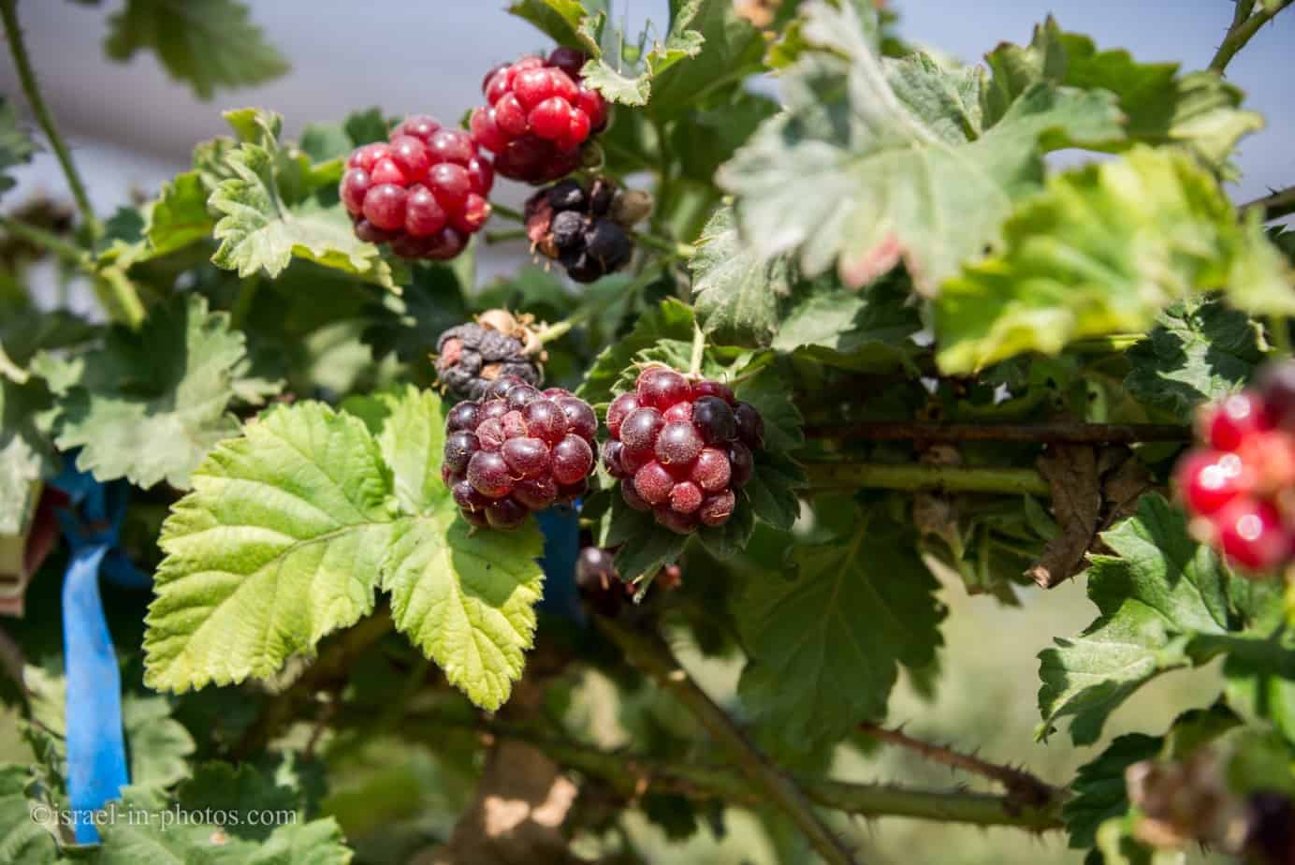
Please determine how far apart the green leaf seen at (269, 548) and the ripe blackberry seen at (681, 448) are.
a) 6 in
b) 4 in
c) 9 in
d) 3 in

d

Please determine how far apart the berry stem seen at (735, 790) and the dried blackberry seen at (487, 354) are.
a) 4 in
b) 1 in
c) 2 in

a

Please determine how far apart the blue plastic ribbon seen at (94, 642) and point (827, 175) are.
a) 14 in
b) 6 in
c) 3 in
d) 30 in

b

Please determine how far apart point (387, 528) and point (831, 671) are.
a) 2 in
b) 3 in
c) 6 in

b

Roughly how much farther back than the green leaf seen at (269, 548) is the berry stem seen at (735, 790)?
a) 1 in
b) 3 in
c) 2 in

c

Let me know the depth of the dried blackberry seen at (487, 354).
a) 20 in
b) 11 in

b

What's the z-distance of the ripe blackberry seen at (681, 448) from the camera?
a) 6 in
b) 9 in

b

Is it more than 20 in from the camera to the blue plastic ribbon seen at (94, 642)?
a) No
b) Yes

a

